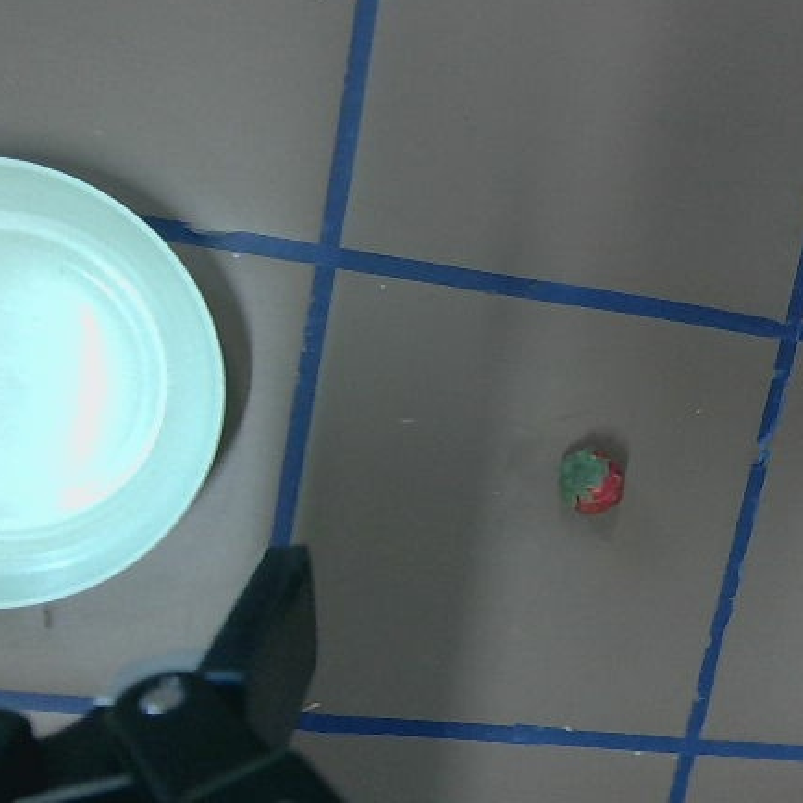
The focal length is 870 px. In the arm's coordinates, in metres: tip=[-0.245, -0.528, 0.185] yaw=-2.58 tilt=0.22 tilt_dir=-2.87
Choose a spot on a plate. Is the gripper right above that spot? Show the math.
Plate: pixel (61, 372)
Where the gripper would land: (437, 312)
Gap right in the picture ≈ -0.154 m
Gap up in the picture ≈ -0.017 m
Picture right, in the arm's axes = (cos(yaw), sin(yaw)) = (cos(-2.58), sin(-2.58)) = (-0.846, -0.533)
Picture up, in the arm's axes = (-sin(yaw), cos(yaw)) = (0.533, -0.846)
Move = gap right × picture right + gap up × picture up = -0.154 × (-0.846, -0.533) + (-0.017) × (0.533, -0.846) = (0.121, 0.096) m
New position = tip + move = (-0.245, -0.528) + (0.121, 0.096) = (-0.124, -0.432) m
Length of the move = √(0.121² + 0.096²) = 0.154 m
Lined up (within 0.02 m)? 0.154 ≥ 0.02, so no
